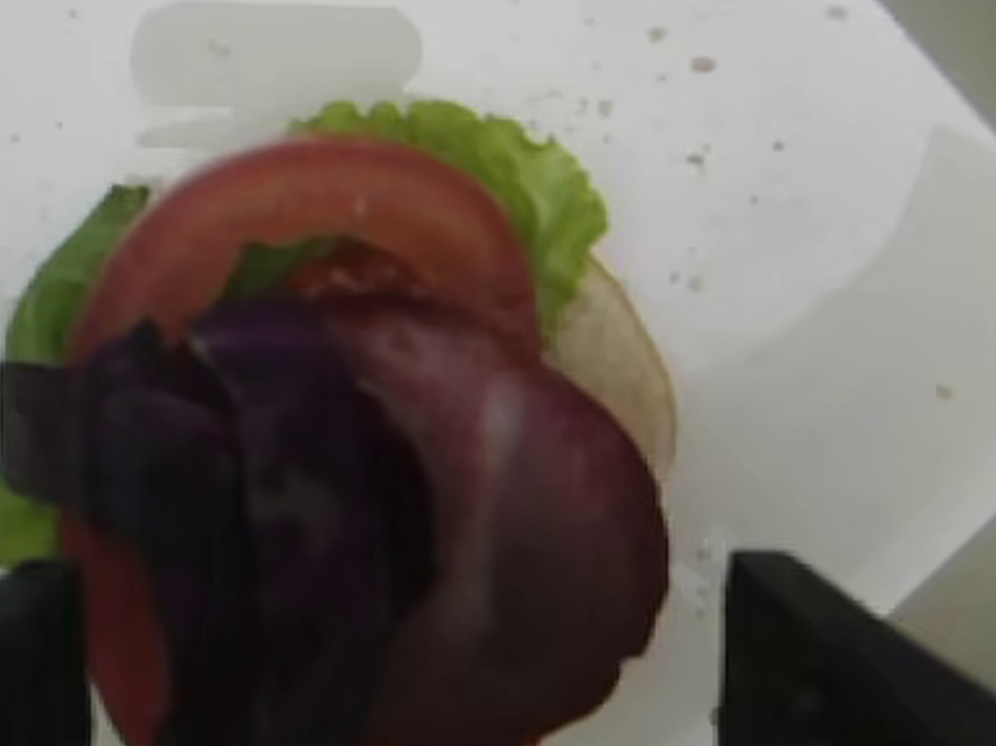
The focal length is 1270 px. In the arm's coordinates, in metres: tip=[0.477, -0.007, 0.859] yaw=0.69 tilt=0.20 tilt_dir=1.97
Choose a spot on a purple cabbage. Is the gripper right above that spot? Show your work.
Purple cabbage: at (347, 541)
Going straight down, the gripper lands at: (396, 584)
Gap right in the picture: about -0.006 m
Gap up in the picture: about 0.006 m
Picture right, in the arm's axes = (cos(yaw), sin(yaw)) = (cos(0.69), sin(0.69)) = (0.771, 0.637)
Picture up, in the arm's axes = (-sin(yaw), cos(yaw)) = (-0.637, 0.771)
Move = gap right * picture right + gap up * picture up = -0.006 * (0.771, 0.637) + 0.006 * (-0.637, 0.771) = (-0.008, 0.001) m
Target = tip + move = (0.477, -0.007) + (-0.008, 0.001) = (0.469, -0.006) m
Length of the move = sqrt((-0.008)^2 + 0.001^2) = 0.008 m
Lined up (within 0.02 m)? 0.008 < 0.02, so yes
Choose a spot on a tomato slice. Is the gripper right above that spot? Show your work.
Tomato slice: at (300, 227)
Going straight down, the gripper lands at: (396, 584)
Gap right in the picture: about -0.010 m
Gap up in the picture: about 0.037 m
Picture right, in the arm's axes = (cos(yaw), sin(yaw)) = (cos(0.69), sin(0.69)) = (0.771, 0.637)
Picture up, in the arm's axes = (-sin(yaw), cos(yaw)) = (-0.637, 0.771)
Move = gap right * picture right + gap up * picture up = -0.010 * (0.771, 0.637) + 0.037 * (-0.637, 0.771) = (-0.031, 0.022) m
Target = tip + move = (0.477, -0.007) + (-0.031, 0.022) = (0.446, 0.015) m
Length of the move = sqrt((-0.031)^2 + 0.022^2) = 0.038 m
Lined up (within 0.02 m)? 0.038 >= 0.02, so no
